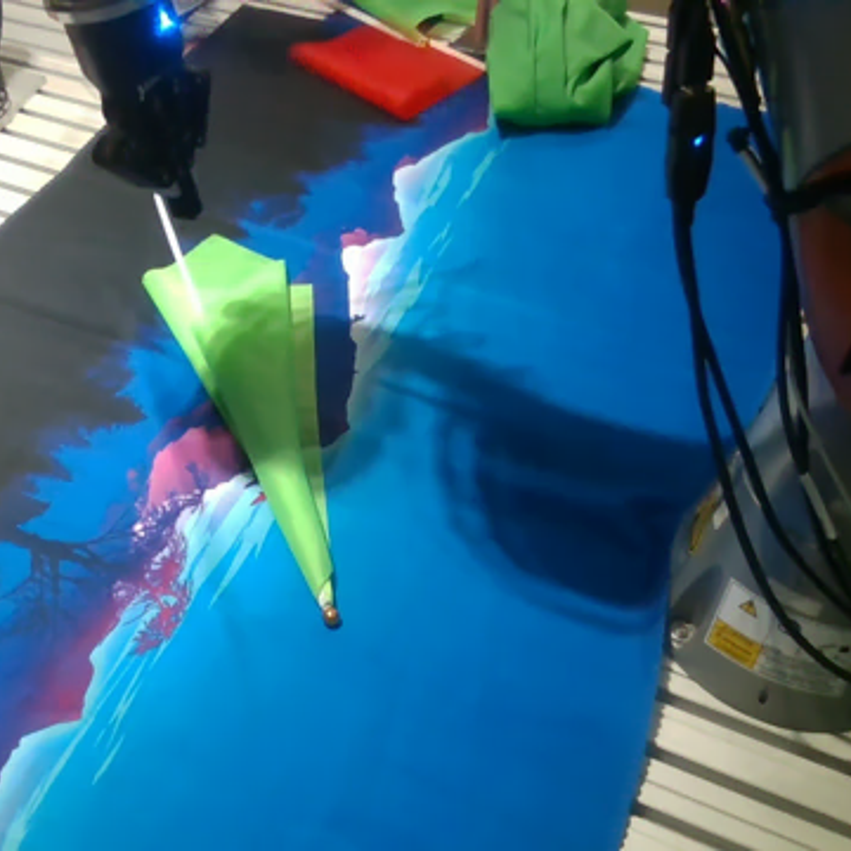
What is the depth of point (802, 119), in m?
0.493
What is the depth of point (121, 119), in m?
0.737
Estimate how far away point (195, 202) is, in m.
0.832
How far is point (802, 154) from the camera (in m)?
0.499
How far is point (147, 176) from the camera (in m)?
0.768
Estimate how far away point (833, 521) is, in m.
0.653
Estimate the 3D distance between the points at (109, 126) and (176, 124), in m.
0.069
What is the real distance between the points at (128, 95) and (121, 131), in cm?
2.5
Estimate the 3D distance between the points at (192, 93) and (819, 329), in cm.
48.4
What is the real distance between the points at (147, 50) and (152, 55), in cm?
0.5
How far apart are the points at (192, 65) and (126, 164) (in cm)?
10.9
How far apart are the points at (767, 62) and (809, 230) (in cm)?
8.1
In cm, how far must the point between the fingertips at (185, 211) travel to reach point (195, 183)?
2.6
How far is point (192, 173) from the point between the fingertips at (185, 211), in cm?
3.3
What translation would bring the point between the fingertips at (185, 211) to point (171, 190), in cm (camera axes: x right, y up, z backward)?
-0.6, 0.9, 3.3
